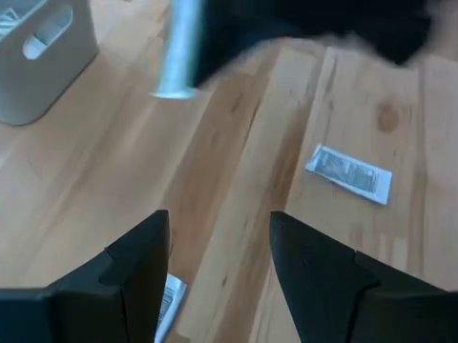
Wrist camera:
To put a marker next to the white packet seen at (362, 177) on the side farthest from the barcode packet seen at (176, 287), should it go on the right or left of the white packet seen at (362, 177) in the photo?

right

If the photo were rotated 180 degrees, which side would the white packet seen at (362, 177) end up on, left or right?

left

